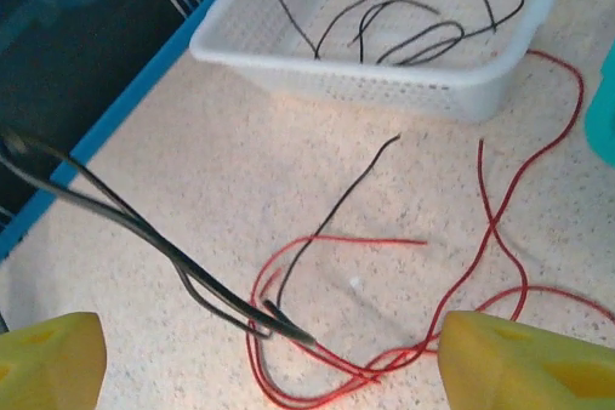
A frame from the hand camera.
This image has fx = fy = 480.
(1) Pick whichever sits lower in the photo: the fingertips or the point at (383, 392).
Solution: The point at (383, 392)
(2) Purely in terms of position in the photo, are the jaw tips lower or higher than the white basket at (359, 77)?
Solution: Lower
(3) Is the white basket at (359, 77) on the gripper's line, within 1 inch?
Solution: No
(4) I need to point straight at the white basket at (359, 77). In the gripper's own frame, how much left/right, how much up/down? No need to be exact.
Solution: Right by 0.07 meters, then down by 0.04 meters
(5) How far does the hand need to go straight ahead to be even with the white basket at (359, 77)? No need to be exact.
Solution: 0.30 meters
